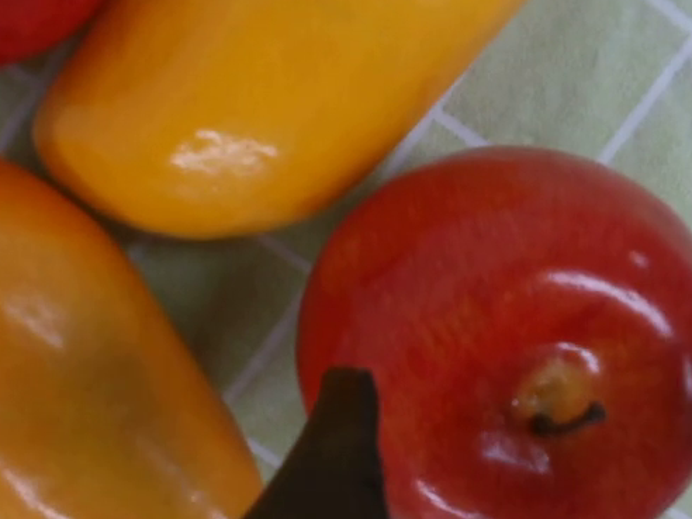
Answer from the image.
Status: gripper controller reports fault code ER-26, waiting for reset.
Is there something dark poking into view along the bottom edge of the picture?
Yes, a dark shape sticks up from the bottom edge.
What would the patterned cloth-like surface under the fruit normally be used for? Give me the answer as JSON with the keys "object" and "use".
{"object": "pale green cloth-like surface with light lines", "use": "probably covering and protecting a table"}
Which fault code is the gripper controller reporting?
ER-26
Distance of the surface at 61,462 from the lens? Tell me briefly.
About 0.159 m from the camera.
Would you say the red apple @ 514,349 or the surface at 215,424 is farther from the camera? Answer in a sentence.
The surface at 215,424 is more distant.
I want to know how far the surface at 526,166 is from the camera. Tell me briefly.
Estimated at 0.153 m.
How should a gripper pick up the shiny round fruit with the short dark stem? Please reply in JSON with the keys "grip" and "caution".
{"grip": "close gently around its widest part", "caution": "the smooth, glossy surface may slip, and the stem should not be used as a handle"}
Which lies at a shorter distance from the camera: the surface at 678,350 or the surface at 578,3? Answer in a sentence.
The surface at 678,350 is closest.
